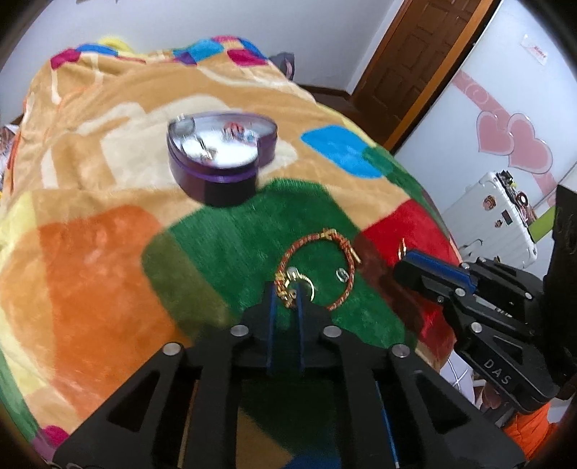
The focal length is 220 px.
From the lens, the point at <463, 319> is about 81 mm away.
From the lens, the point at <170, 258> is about 123 mm away.
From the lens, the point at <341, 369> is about 60 mm away.
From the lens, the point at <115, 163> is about 148 mm away.
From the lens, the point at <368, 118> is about 1787 mm away.
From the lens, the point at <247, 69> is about 504 mm away.
